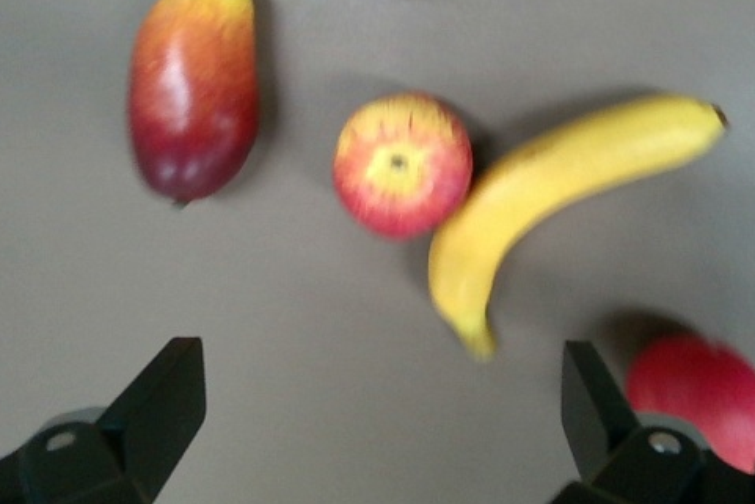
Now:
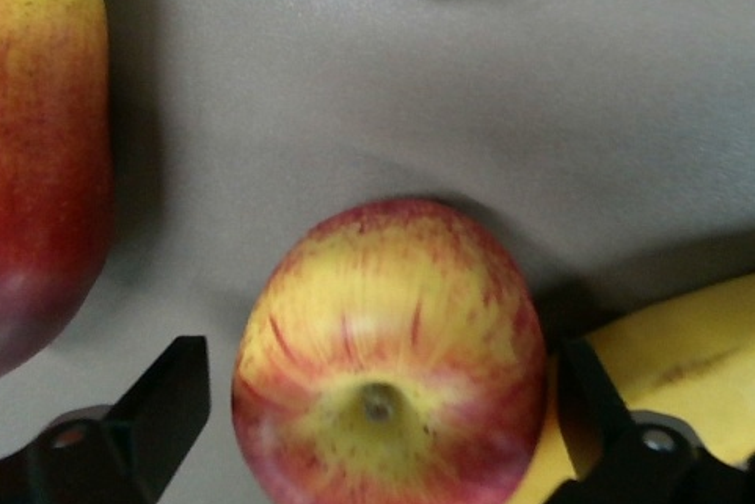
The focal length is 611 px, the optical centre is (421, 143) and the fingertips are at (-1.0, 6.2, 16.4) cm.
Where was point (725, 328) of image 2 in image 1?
[554, 136]
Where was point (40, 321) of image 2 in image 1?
[232, 160]
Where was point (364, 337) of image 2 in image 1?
[390, 131]
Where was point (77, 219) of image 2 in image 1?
[251, 108]
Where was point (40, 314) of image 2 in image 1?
[233, 156]
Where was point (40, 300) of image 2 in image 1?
[234, 149]
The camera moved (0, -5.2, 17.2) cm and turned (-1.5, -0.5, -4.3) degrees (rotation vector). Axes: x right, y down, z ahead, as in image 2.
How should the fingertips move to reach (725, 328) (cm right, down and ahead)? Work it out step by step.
In image 1: (554, 136)
Lens distortion: small
Corrected for the turn = (554, 136) rotated by (1.5, 0.5, 4.3) degrees = (560, 130)
Shift in y = 130 - 328 = -198 px
Pixels from centre = 130 - 143 = -13 px
Depth = (focal length * move down - pixels from centre * move ahead) / shift = (611 * (-5.2) - (-13) * 17.2) / (-198) = (-3177.2 - (-223.6)) / (-198) = -2953.6 / (-198) = 14.9 cm
Right of the camera = (x - centre x) * depth / focal length = (725 - 421) * 14.9 / 611 = 7.4 cm
Down from the camera = (y - centre y) * depth / focal length = (328 - 143) * 14.9 / 611 = 4.5 cm
Offset = (right, down, depth) - fingertips = (7.4, 4.5, 14.9) - (-1.0, 6.2, 16.4) = (8.4, -1.7, -1.5) cm
Would closing now pinch that exact spot? no
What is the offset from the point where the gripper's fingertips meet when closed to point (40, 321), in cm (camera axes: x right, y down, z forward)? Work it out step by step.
In image 1: (232, 160)
Lens distortion: small
Corrected for the turn = (232, 160) rotated by (1.5, 0.5, 4.3) degrees = (238, 130)
Shift in x = 238 - 40 = 198 px
Pixels from centre = 238 - 421 = -183 px
Depth = (focal length * move right - pixels from centre * move ahead) / shift = (611 * 0 - (-183) * 17.2) / 198 = (0 - (-3147.6)) / 198 = 3147.6 / 198 = 15.9 cm
Right of the camera = (x - centre x) * depth / focal length = (40 - 421) * 15.9 / 611 = -9.9 cm
Down from the camera = (y - centre y) * depth / focal length = (321 - 143) * 15.9 / 611 = 4.6 cm
Offset = (right, down, depth) - fingertips = (-9.9, 4.6, 15.9) - (-1.0, 6.2, 16.4) = (-8.9, -1.6, -0.5) cm
Would closing now pinch that exact spot? no
